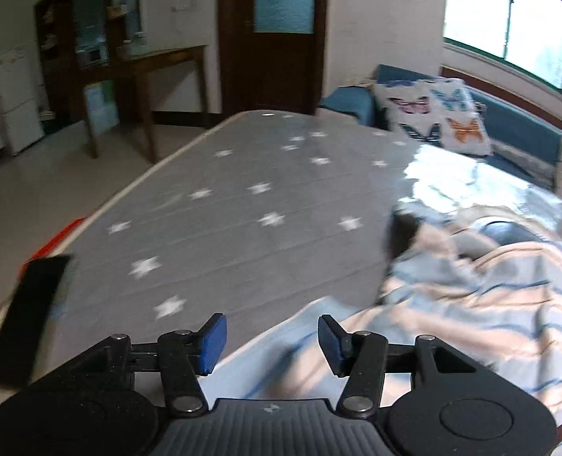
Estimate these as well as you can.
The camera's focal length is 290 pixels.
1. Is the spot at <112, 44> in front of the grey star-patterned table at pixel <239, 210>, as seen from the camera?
no
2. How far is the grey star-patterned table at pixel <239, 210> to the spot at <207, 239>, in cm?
6.0 centimetres
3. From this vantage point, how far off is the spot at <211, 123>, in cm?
240.0 centimetres
